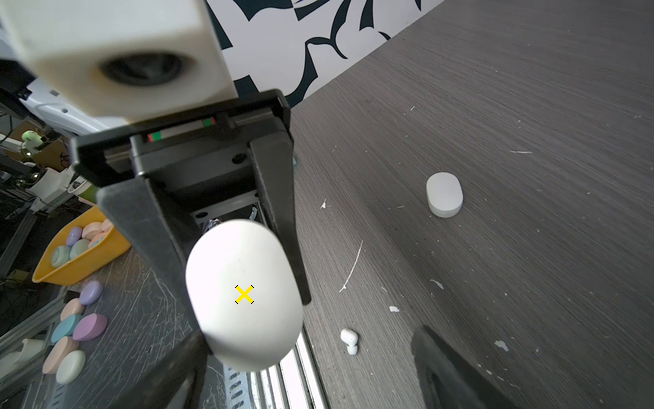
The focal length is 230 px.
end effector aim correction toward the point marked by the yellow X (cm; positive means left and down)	2.6, -1.8
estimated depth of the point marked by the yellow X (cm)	9.0
